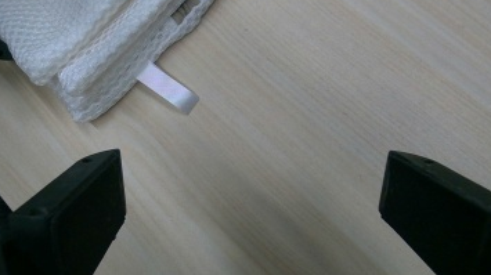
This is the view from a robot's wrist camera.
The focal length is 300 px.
Width of the small white tag please. Measure in meters.
Answer:
0.011m.
What's the range from the camera to the small white tag?
[1] 0.092m
[2] 0.245m
[3] 0.150m
Answer:
[3]
Actual length of the small white tag, please.
[1] 0.019m
[2] 0.034m
[3] 0.059m
[4] 0.011m
Answer:
[2]
